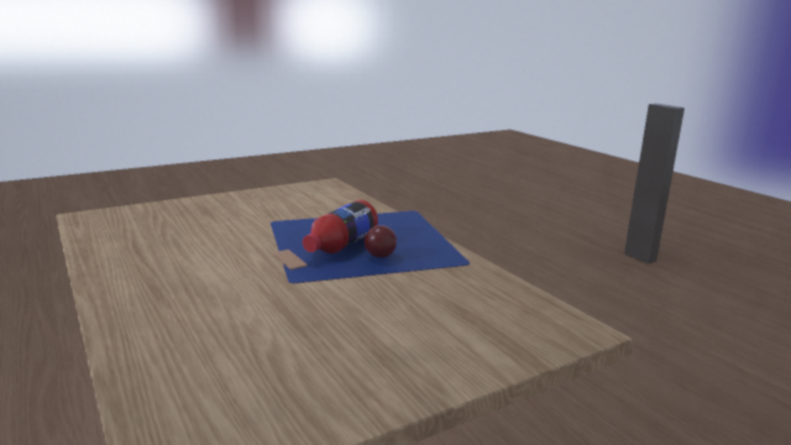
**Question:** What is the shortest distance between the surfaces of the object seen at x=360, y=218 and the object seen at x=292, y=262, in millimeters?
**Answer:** 19

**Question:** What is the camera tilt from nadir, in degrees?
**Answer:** 70

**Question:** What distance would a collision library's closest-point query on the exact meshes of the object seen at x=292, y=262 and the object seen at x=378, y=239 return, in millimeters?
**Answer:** 106

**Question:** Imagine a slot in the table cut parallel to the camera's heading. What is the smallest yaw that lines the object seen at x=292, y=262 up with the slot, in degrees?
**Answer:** 33

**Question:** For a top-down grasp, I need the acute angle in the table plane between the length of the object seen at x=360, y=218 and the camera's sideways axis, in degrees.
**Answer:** 60

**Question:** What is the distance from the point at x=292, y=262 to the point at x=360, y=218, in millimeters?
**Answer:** 152

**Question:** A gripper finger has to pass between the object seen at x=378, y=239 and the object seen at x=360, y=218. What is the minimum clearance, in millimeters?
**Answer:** 24

